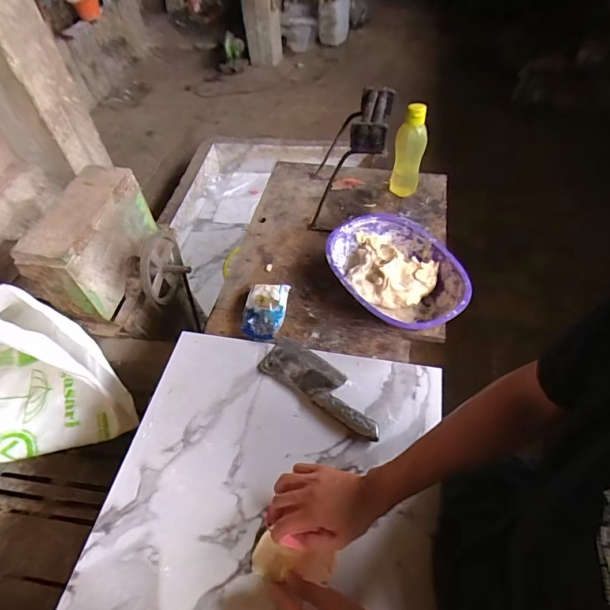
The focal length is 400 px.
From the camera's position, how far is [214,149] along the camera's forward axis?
2.387 m

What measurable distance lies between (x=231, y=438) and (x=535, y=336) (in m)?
1.465

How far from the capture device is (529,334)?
165.7 cm

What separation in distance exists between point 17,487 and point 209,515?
28.65 inches

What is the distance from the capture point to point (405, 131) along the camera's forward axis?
2.912ft

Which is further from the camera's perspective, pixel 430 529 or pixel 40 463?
pixel 40 463

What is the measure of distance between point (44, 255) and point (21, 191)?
1.032 metres

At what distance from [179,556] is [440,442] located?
1.299 feet

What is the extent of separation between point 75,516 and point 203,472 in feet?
1.860

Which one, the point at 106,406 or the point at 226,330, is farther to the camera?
the point at 106,406

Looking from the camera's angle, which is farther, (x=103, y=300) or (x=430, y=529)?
(x=103, y=300)

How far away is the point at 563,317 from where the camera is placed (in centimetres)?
167.0

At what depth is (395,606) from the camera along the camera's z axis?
1.677 feet

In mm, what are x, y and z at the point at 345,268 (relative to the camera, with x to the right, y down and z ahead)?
(88, -80, 874)

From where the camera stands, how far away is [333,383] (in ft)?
2.288

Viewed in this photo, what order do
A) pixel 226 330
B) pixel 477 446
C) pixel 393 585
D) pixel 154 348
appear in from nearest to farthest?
pixel 477 446 → pixel 393 585 → pixel 226 330 → pixel 154 348

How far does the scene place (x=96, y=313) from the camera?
997mm

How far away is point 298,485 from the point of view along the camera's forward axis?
534 millimetres

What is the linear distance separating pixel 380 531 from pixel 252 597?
7.48 inches

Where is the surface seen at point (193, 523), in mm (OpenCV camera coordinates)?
(-164, 321, 588)

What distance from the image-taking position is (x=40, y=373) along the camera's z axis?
39.64 inches

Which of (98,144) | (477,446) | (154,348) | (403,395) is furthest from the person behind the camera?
(98,144)

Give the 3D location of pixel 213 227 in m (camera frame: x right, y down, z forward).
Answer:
(-0.514, -0.437, 2.258)
